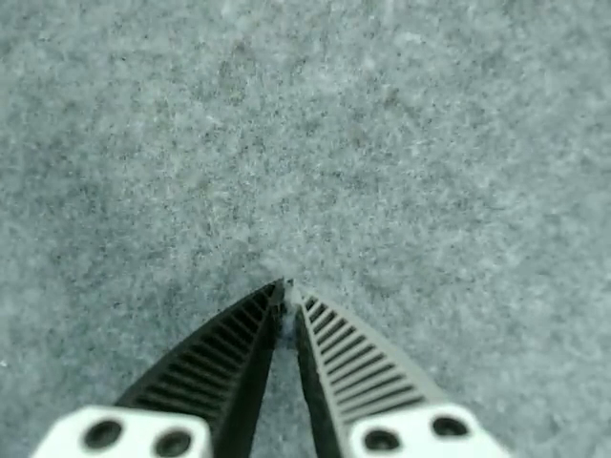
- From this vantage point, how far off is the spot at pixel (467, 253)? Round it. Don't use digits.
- five inches
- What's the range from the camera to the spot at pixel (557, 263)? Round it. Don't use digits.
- five inches
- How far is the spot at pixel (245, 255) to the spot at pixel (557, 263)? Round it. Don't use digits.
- three inches
